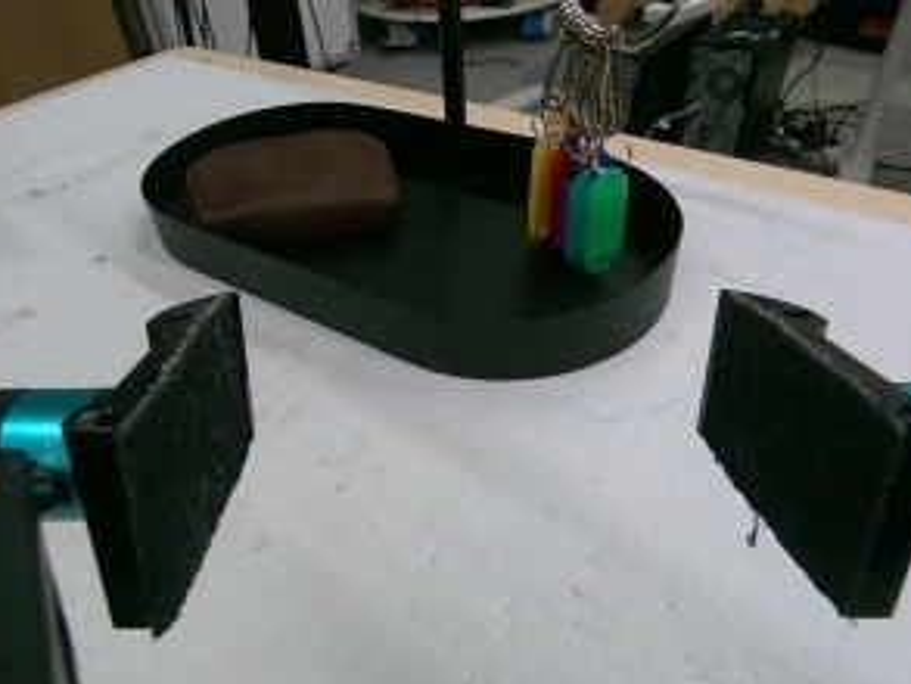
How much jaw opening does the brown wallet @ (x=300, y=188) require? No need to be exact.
0.10 m
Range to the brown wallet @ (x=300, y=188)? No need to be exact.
0.34 m
